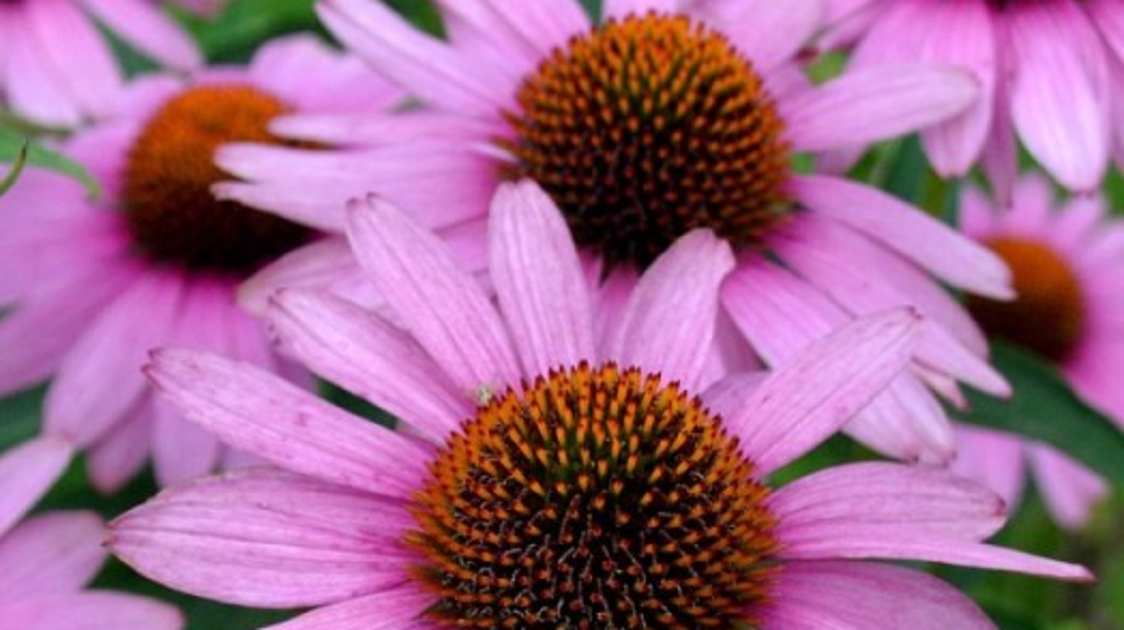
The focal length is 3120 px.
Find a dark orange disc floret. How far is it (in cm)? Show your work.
Pixel: (595, 532)
Edge pixels: (415, 515), (775, 549)
Size in pixels = √((775 − 415)² + (549 − 515)²) = 362 px
True size ≈ 3.6 cm
Depth = focal length × true size ÷ size in pixels = 3120 × 3.6 ÷ 362 = 31.0 cm
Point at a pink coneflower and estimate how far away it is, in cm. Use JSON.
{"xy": [569, 594], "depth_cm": 30.9}
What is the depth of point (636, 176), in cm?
35.8
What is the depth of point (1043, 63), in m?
0.38
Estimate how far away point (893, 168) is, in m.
0.40
